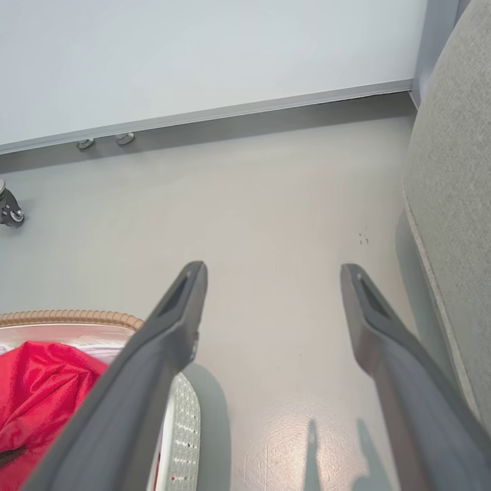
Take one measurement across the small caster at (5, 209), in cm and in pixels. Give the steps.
Actual size: about 6.4 cm
Endpoints: (5, 189), (5, 225)
Size in the image = 225 - 189 = 36 px
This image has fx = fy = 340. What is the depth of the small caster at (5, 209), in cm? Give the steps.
Distance = focal length * actual size / size in the image = 340 * 6.4 / 36 = 60.4 cm
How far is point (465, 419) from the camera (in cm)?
6.1
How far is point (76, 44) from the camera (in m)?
0.484
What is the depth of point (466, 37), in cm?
22.3
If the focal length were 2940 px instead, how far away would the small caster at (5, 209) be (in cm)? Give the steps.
Distance = focal length * actual size / size in the image = 2940 * 6.4 / 36 = 522.7 cm
